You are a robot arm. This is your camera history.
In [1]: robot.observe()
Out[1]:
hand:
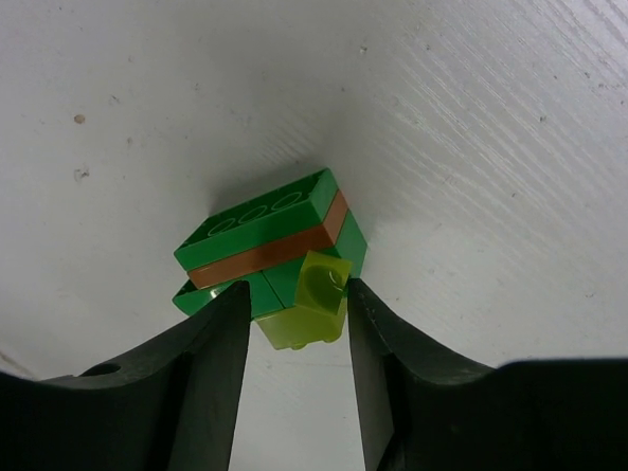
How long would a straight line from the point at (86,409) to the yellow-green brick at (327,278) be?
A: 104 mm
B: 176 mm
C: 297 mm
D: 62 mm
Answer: A: 104 mm
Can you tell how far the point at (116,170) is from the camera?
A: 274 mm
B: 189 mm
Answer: B: 189 mm
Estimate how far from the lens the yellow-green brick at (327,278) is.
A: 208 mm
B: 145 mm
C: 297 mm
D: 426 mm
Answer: B: 145 mm
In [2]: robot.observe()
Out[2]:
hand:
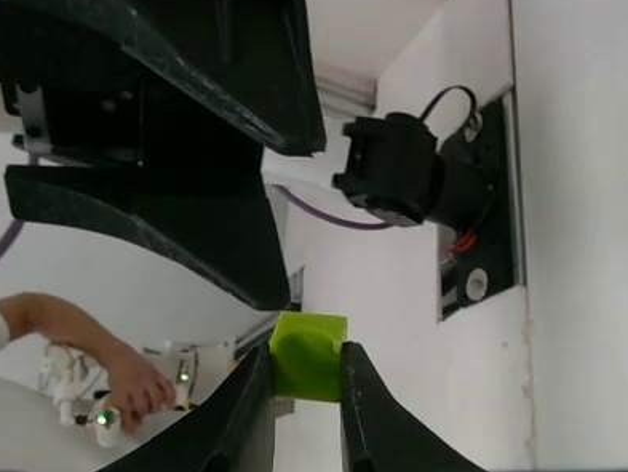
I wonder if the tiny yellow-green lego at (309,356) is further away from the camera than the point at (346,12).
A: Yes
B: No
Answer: B: No
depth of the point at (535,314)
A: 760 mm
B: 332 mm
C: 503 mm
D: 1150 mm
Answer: C: 503 mm
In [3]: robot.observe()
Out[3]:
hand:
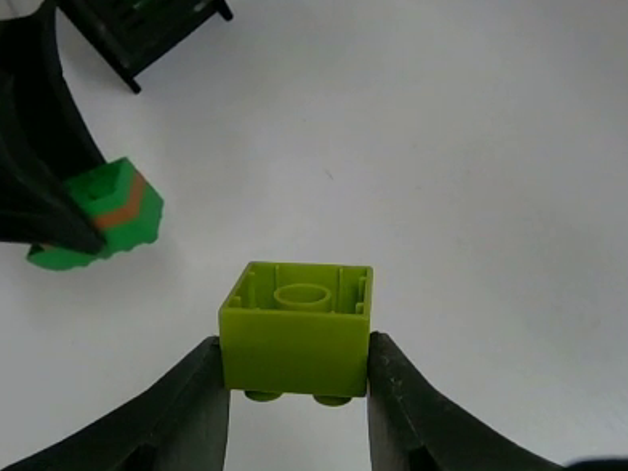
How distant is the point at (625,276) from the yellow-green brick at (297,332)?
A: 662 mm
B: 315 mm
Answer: B: 315 mm
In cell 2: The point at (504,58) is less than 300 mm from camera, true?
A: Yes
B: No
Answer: B: No
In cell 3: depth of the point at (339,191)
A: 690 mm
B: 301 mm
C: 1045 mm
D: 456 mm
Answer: D: 456 mm
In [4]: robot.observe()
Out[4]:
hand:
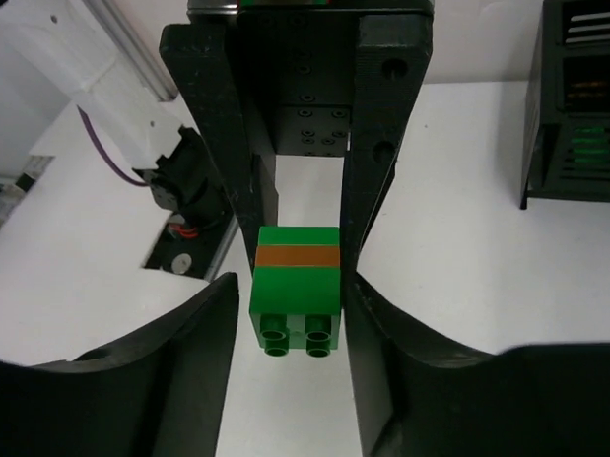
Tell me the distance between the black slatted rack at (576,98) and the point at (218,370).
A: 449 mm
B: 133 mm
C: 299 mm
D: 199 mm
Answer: A: 449 mm
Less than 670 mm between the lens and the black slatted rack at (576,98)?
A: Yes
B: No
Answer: A: Yes
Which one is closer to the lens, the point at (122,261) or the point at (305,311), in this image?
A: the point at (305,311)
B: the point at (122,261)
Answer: A: the point at (305,311)
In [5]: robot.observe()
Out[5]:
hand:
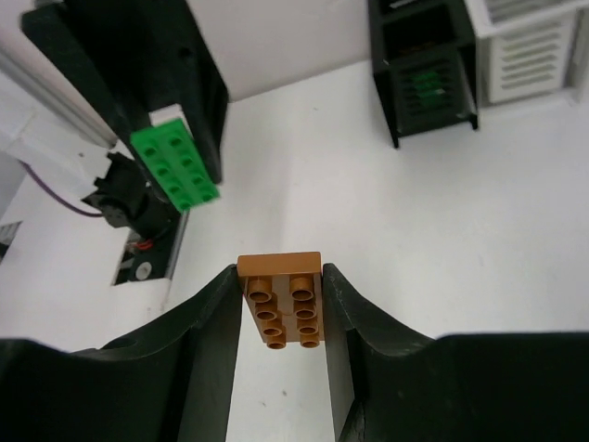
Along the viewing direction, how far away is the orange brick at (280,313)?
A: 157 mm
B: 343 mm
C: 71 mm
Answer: A: 157 mm
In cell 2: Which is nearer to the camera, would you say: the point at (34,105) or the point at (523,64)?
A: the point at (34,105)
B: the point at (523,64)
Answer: A: the point at (34,105)
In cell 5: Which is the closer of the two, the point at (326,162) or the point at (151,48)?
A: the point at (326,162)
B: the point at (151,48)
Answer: B: the point at (151,48)
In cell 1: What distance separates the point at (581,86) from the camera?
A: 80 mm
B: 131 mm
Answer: B: 131 mm
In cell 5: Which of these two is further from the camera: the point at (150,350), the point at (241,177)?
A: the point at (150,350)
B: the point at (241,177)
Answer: B: the point at (241,177)
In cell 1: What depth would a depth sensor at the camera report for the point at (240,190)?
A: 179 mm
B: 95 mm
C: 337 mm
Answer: A: 179 mm
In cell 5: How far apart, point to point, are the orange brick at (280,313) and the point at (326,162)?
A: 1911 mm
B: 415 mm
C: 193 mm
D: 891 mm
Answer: B: 415 mm
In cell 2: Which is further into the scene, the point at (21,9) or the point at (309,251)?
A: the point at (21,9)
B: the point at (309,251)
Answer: B: the point at (309,251)
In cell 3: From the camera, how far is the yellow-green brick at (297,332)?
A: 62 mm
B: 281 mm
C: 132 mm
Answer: C: 132 mm
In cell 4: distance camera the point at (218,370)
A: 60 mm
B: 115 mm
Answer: B: 115 mm
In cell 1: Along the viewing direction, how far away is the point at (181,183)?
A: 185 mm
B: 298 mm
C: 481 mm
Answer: A: 185 mm
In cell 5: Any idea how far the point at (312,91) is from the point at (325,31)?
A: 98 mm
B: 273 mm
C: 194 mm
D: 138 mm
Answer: A: 98 mm
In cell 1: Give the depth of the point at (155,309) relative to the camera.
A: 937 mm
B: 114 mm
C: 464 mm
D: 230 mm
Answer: D: 230 mm
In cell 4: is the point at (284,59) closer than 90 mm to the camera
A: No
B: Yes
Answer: A: No
